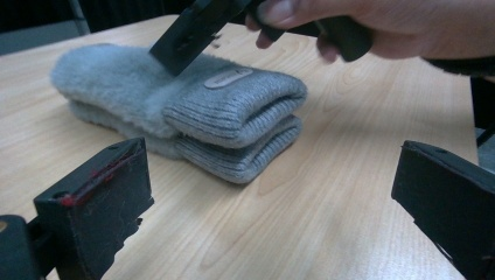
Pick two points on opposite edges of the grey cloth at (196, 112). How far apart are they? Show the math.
True size ~ 21.8 cm
Opposite edges: (51, 77), (295, 137)
Size in the image = sqrt((295 - 51)**2 + (137 - 77)**2) = 251 px
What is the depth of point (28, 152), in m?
0.209
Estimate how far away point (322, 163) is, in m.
0.197
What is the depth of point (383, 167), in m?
0.193
